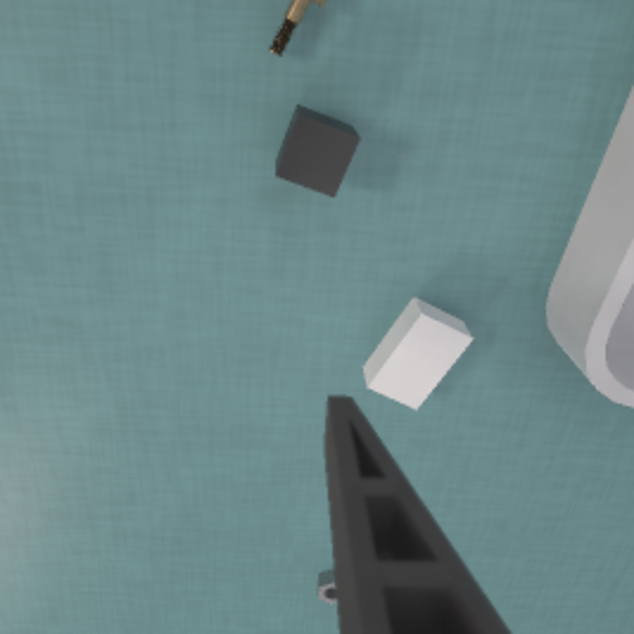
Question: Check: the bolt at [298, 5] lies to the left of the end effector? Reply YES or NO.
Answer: NO

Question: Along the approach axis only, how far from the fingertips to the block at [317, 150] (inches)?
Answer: 4.3

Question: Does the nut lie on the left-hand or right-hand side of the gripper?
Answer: right

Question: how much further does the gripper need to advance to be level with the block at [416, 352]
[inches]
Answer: 4.4

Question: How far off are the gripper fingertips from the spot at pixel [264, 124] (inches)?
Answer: 5.4

